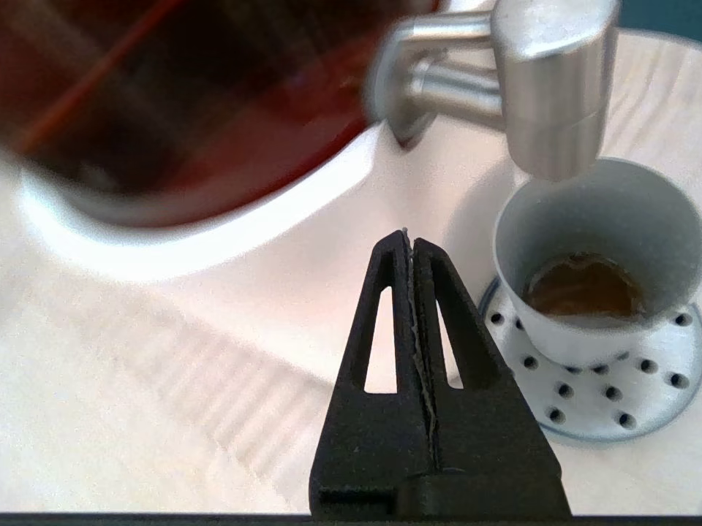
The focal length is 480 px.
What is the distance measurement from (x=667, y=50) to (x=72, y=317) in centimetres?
60.7

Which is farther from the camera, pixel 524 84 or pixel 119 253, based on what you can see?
pixel 119 253

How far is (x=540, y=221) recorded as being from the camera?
0.222 m

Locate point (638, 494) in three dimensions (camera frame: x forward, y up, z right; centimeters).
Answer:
(26.8, -13.5, 16.7)

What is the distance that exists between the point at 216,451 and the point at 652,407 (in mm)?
309

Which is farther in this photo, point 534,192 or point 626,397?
point 626,397

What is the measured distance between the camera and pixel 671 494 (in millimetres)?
262

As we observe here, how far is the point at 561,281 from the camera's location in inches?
10.26

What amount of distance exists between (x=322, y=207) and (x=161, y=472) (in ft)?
1.137

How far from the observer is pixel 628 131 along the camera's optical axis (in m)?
0.359

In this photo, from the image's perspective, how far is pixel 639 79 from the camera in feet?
1.217

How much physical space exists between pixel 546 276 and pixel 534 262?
0.067ft

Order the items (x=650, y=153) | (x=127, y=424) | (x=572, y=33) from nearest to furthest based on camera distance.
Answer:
(x=572, y=33)
(x=650, y=153)
(x=127, y=424)

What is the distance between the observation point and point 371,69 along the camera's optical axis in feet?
0.439

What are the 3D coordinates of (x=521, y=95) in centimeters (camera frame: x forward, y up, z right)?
(10.5, 3.7, 3.8)

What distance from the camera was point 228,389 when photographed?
1.312 ft

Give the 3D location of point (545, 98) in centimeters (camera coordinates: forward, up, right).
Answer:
(10.3, 3.6, 4.3)

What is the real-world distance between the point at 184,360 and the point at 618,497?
0.348 m

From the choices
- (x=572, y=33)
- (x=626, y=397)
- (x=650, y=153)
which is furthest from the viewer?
(x=650, y=153)

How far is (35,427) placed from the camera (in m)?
0.459

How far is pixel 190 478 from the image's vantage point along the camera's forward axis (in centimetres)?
37.8

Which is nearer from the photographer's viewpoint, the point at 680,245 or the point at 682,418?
the point at 680,245

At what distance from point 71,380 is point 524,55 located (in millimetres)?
508
